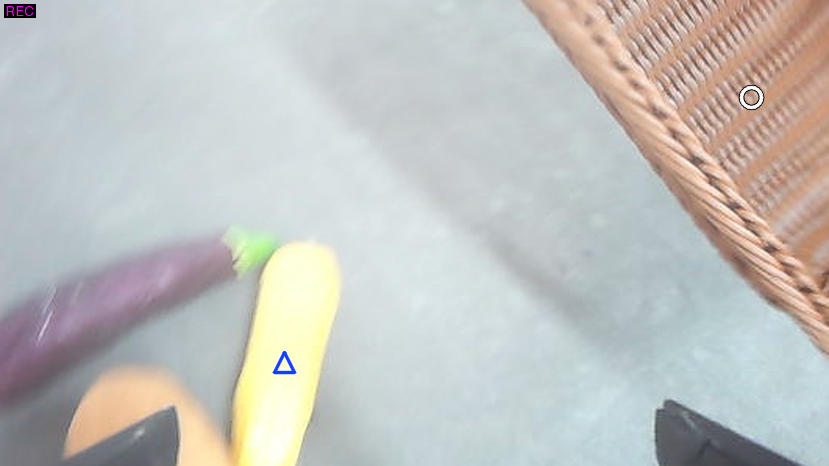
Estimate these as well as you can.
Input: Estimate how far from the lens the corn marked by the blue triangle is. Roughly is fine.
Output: 0.35 m
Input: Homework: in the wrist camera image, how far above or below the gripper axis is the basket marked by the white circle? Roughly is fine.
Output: 0.03 m up
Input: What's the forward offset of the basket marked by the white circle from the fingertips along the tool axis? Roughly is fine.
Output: 0.26 m
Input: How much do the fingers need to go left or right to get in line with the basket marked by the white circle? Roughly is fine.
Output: 0.17 m right
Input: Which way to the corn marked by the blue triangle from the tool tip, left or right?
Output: Left
